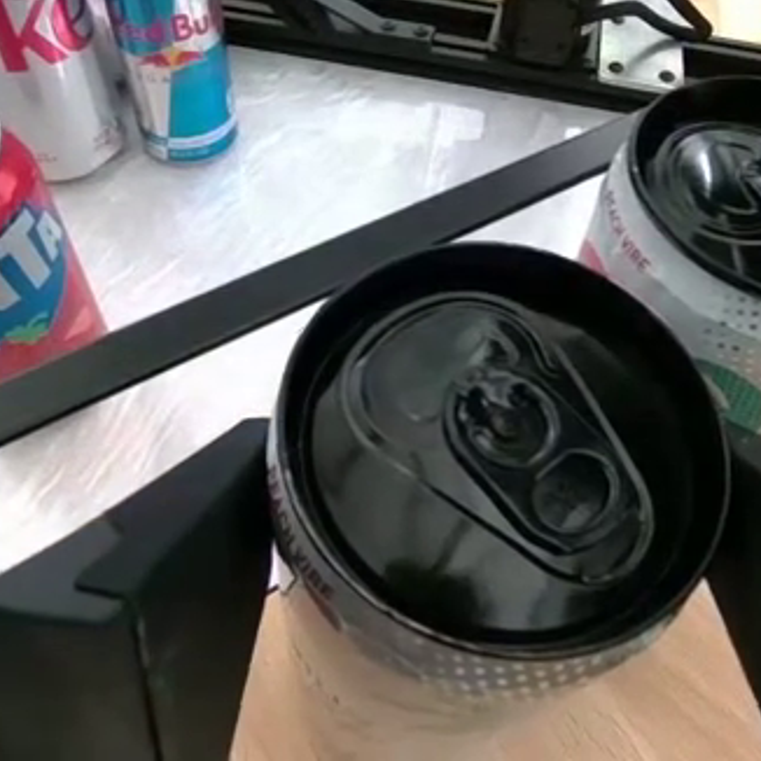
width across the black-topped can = 6 centimetres
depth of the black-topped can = 9 centimetres
